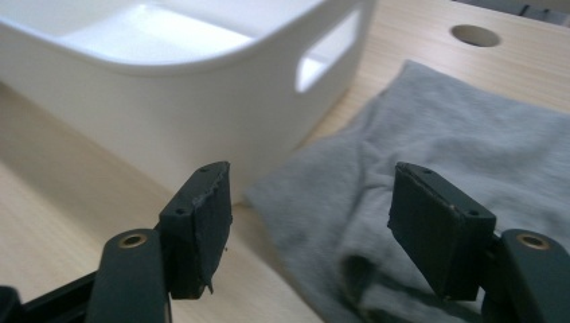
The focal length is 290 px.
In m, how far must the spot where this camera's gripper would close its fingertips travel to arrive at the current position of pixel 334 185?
0.06

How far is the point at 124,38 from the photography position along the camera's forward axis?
0.28 meters

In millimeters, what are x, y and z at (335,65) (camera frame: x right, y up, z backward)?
(30, 56, -167)

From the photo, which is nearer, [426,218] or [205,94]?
[426,218]

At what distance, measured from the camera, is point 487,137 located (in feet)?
0.64

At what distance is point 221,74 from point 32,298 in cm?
13.5

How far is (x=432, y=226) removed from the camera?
0.08 m

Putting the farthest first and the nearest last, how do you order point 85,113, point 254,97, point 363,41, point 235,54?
point 363,41, point 85,113, point 254,97, point 235,54

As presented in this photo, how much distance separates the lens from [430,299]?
0.12m

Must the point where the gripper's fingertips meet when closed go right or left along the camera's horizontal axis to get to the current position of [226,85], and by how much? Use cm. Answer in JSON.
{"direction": "left", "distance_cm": 2.9}

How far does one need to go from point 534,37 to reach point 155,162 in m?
0.39

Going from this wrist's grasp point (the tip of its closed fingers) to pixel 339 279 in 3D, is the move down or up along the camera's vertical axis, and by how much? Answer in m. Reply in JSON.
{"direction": "down", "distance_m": 0.046}

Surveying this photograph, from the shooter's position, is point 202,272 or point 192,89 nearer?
point 202,272

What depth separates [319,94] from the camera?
17.0cm

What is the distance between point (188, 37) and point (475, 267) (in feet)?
0.96

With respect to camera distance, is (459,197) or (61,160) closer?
(459,197)

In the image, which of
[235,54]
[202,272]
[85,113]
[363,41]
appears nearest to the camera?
[202,272]

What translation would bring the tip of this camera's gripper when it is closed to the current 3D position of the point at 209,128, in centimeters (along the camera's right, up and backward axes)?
(-3.9, 2.2, -0.3)

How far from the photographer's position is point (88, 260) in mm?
143

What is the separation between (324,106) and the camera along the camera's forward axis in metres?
0.19

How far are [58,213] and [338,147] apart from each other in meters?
0.16

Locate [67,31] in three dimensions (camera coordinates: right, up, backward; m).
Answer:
(-0.203, 0.123, -0.273)

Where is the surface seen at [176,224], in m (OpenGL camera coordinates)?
(-0.024, -0.014, -0.066)

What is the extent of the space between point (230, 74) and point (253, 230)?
0.09 metres

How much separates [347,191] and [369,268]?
44 mm

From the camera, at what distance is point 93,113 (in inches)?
5.80

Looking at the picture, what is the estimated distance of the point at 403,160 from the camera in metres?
0.18
